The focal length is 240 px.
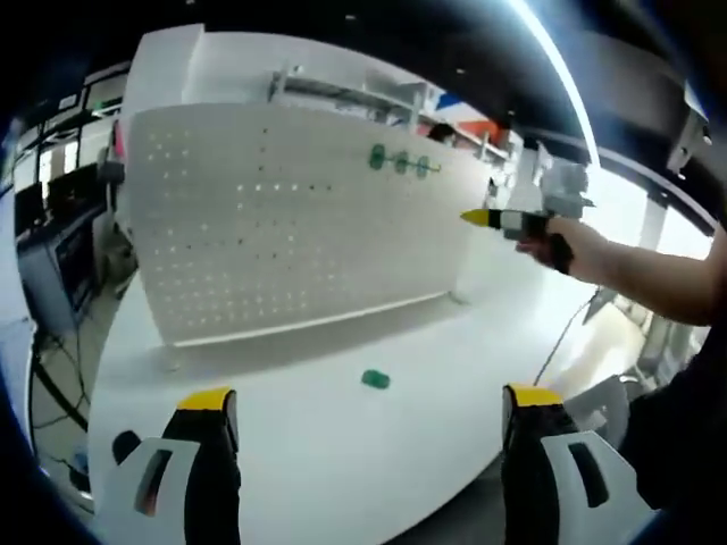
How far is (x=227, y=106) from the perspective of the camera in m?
0.203

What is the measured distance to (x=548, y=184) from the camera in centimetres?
23.2

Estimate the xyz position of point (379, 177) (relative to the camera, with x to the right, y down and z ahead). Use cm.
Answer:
(2.1, -16.4, 37.4)

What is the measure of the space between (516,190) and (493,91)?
236.4cm

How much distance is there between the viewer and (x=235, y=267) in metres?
0.319

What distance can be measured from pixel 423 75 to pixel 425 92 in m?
0.712

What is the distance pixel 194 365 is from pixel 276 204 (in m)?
0.287

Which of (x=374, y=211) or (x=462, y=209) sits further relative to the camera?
(x=462, y=209)

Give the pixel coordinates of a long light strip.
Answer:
(557, 67)

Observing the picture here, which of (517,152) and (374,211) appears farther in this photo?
(517,152)

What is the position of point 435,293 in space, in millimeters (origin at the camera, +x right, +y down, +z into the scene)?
(184, 44, 636)

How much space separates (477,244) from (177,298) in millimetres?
1307

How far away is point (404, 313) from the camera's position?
0.539 m

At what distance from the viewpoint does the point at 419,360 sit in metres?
0.416

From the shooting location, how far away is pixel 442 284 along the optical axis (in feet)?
2.079

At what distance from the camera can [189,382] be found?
26.9 centimetres

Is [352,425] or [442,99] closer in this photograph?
[352,425]

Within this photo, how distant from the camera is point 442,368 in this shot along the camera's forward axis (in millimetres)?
403
